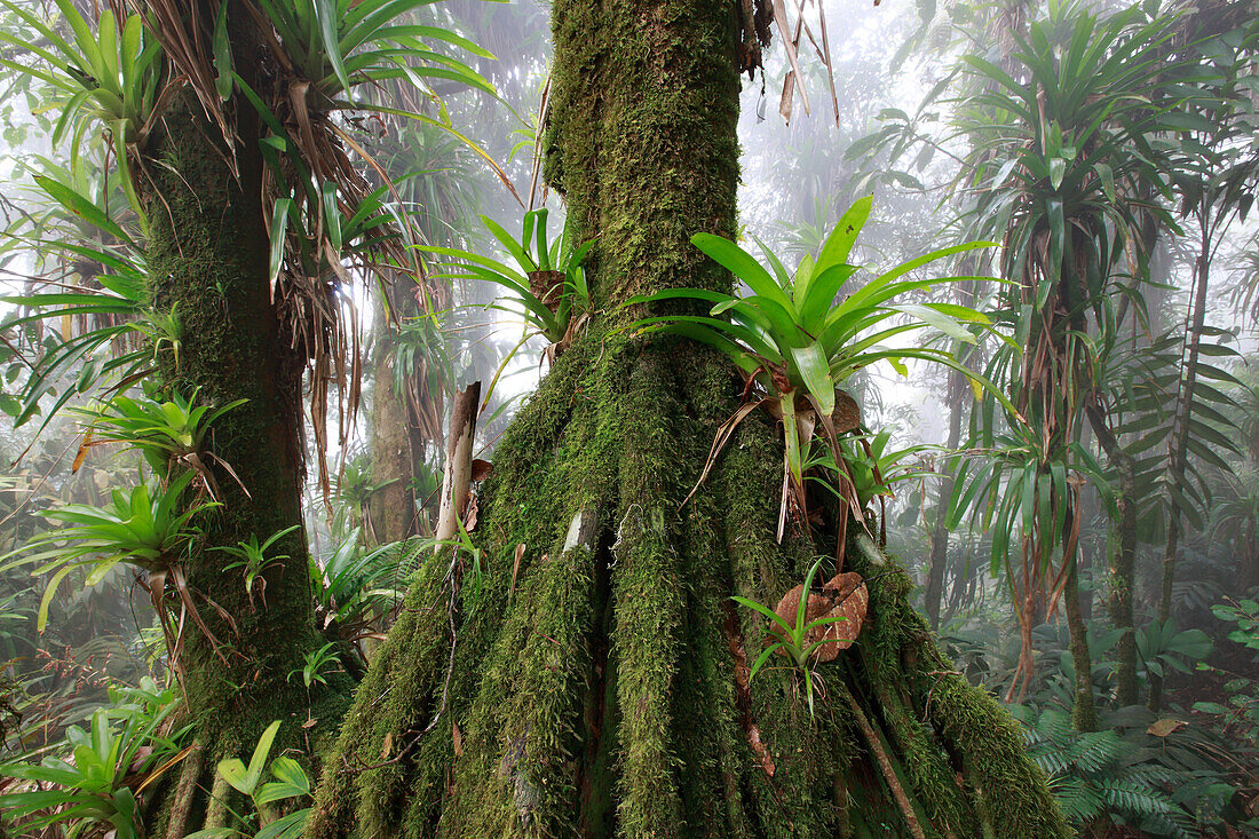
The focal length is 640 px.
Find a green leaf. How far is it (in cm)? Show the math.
Position in the image: (278, 235)
Opposite edges: (272, 281), (284, 198)
Span in the image = sqrt((284 - 272)**2 + (281 - 198)**2) = 84 px
True span ~ 25.5 cm
Distance = focal length * true span / span in the image = 640 * 25.5 / 84 = 194.3 cm
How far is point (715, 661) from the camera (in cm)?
124.2
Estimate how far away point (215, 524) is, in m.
1.885
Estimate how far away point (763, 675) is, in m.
1.210
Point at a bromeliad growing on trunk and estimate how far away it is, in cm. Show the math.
Position in the image: (815, 338)
Opposite edges: (643, 330), (991, 245)
Span in the image = sqrt((991 - 643)**2 + (330 - 245)**2) = 358 px
True span ~ 73.1 cm
Distance = focal length * true span / span in the image = 640 * 73.1 / 358 = 130.7 cm
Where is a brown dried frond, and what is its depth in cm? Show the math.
Position in the image: (830, 606)
Opposite edges: (780, 650), (868, 590)
Span in the image = sqrt((868 - 780)**2 + (650 - 590)**2) = 107 px
True span ~ 20.7 cm
Distance = focal length * true span / span in the image = 640 * 20.7 / 107 = 123.8 cm
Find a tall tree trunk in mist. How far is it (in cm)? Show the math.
Position in the image: (244, 438)
Opposite edges: (194, 10), (226, 816)
Span in the image = sqrt((226 - 194)**2 + (816 - 10)**2) = 807 px
True span ~ 246.9 cm
Distance = focal length * true span / span in the image = 640 * 246.9 / 807 = 195.8 cm
